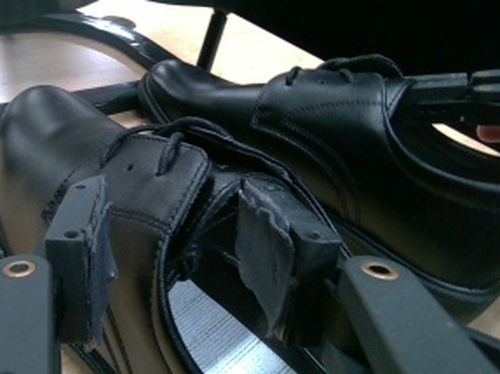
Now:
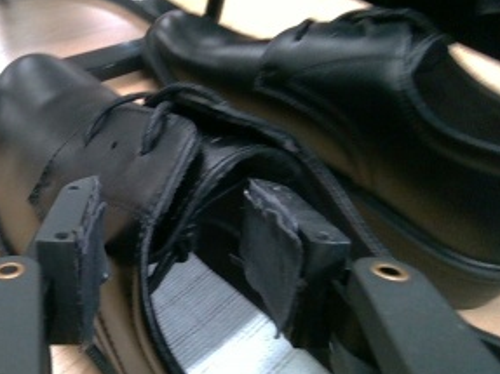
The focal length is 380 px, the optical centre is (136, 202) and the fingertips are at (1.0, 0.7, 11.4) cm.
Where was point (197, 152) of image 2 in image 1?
[209, 174]
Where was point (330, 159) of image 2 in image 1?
[320, 193]
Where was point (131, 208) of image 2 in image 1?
[150, 220]
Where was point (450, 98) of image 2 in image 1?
[423, 139]
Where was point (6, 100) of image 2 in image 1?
[15, 125]
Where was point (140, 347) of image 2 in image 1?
[157, 346]
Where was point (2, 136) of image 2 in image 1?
[12, 157]
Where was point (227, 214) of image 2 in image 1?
[223, 239]
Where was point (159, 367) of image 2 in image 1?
[177, 367]
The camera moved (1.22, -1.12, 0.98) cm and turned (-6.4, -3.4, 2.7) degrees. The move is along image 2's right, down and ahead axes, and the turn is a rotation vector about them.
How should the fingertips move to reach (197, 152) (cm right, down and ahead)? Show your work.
In image 1: (209, 174)
Lens distortion: small
With the camera's turn undone = (209, 174) rotated by (6.4, 3.4, -2.7) degrees = (232, 126)
Shift in x = 232 - 197 = 35 px
Pixels from centre = 232 - 136 = 96 px
Depth = (focal length * move right - pixels from centre * move ahead) / shift = (380 * 1.22 - 96 * 0.98) / 35 = (463.6 - 94.08) / 35 = 369.52 / 35 = 10.6 cm
Right of the camera = (x - centre x) * depth / focal length = (197 - 136) * 10.6 / 380 = 1.7 cm
Down from the camera = (y - centre y) * depth / focal length = (152 - 202) * 10.6 / 380 = -1.4 cm
Offset = (right, down, depth) - fingertips = (1.7, -1.4, 10.6) - (1.0, 0.7, 11.4) = (0.7, -2.1, -0.8) cm
Between the fingers? no
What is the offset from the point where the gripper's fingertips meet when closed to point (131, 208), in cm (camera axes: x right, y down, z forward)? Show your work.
In image 1: (150, 220)
Lens distortion: small
With the camera's turn undone = (150, 220) rotated by (6.4, 3.4, -2.7) degrees = (173, 176)
Shift in x = 173 - 131 = 42 px
Pixels from centre = 173 - 136 = 37 px
Depth = (focal length * move right - pixels from centre * move ahead) / shift = (380 * 1.22 - 37 * 0.98) / 42 = (463.6 - 36.26) / 42 = 427.34 / 42 = 10.2 cm
Right of the camera = (x - centre x) * depth / focal length = (131 - 136) * 10.2 / 380 = -0.1 cm
Down from the camera = (y - centre y) * depth / focal length = (208 - 202) * 10.2 / 380 = 0.2 cm
Offset = (right, down, depth) - fingertips = (-0.1, 0.2, 10.2) - (1.0, 0.7, 11.4) = (-1.1, -0.5, -1.2) cm
Between the fingers? yes
